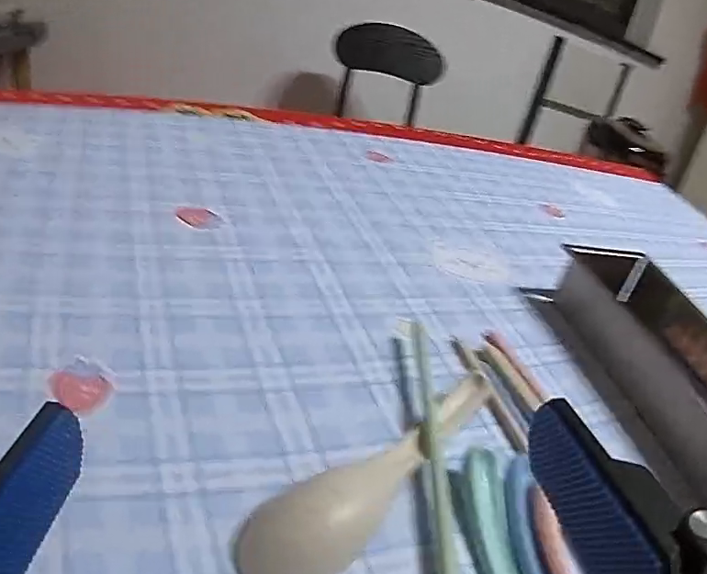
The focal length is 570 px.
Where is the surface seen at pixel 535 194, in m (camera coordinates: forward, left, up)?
(0.570, -0.193, 0.095)

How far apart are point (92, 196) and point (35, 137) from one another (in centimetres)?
10.5

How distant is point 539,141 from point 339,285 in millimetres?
1561

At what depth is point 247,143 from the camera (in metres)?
0.468

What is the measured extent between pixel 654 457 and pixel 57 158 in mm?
435

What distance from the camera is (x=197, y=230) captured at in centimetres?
33.5

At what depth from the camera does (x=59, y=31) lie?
0.991m

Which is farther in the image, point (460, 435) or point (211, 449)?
point (460, 435)

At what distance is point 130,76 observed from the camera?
112.2 centimetres

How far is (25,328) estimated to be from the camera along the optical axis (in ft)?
0.747

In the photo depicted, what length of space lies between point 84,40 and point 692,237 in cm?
118.0

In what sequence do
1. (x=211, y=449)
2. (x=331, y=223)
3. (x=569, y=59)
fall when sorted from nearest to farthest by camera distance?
1. (x=211, y=449)
2. (x=331, y=223)
3. (x=569, y=59)

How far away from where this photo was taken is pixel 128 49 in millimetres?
1084

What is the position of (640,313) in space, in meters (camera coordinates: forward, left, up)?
(0.400, -0.223, -0.023)

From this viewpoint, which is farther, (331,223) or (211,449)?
(331,223)

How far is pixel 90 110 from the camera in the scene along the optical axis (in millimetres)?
444

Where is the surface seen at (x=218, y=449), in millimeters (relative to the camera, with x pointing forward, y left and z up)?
(212, 52, -64)

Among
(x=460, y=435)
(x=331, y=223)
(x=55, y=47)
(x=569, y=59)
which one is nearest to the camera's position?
(x=460, y=435)

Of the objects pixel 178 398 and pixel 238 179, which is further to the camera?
pixel 238 179

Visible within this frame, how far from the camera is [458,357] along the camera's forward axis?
30.6cm

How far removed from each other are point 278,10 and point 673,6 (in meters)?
1.422

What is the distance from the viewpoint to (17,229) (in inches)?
11.11

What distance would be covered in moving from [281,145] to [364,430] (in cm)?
31.1
